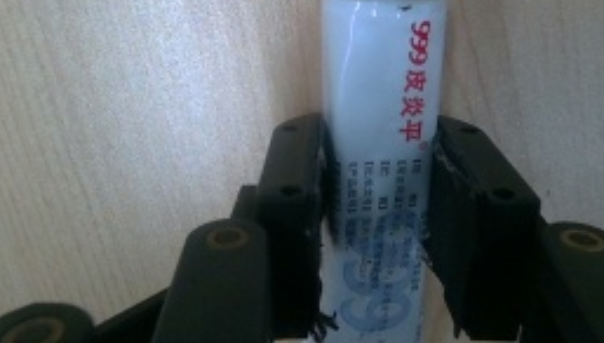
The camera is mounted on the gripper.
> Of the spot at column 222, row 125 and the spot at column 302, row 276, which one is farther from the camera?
the spot at column 222, row 125
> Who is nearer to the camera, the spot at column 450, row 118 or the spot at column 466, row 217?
the spot at column 466, row 217
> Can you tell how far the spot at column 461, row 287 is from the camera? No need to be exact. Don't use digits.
seventy-seven millimetres
